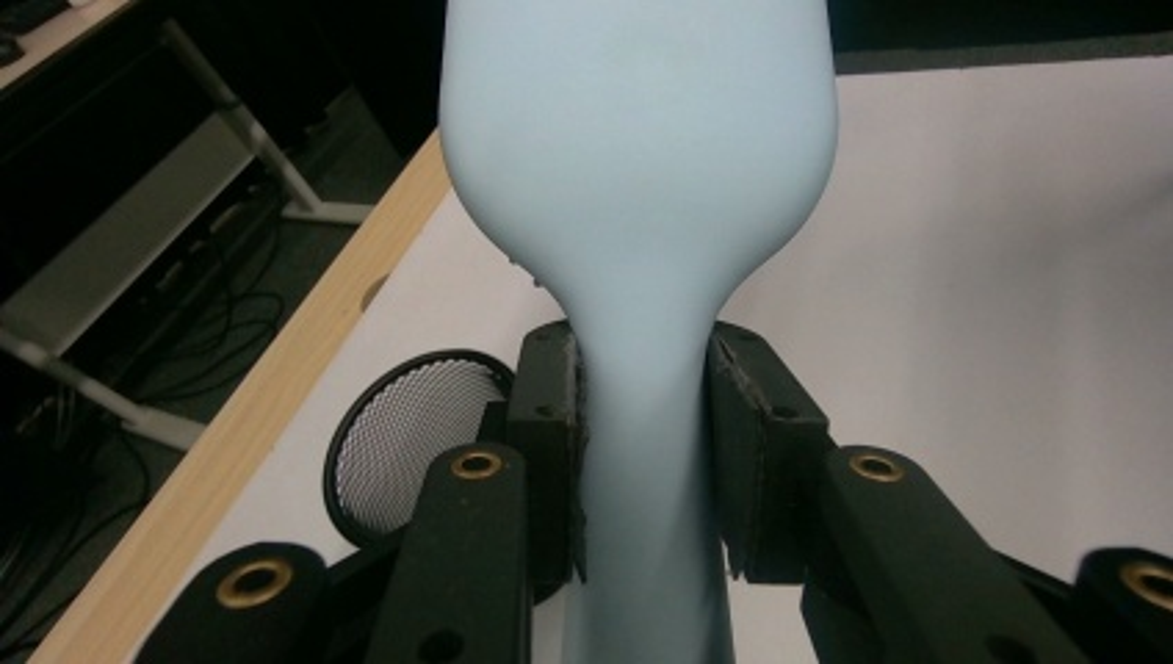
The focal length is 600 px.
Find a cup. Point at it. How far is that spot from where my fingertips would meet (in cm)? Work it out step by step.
Where the fingertips would meet: at (637, 371), depth ≈ 11.4 cm
Cup: at (416, 427), depth ≈ 27.8 cm
Ahead = object depth - fingertip depth = 27.8 - 11.4 = 16.4 cm
Right of the fingertips ≈ -8.8 cm
Down from the fingertips ≈ 3.7 cm
Distance = √(ahead² + right² + down²) = √(16.4² + (-8.8)² + 3.7²) = 19.0 cm
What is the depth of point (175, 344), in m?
1.662
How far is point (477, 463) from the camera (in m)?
0.072
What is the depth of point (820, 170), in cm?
9.0
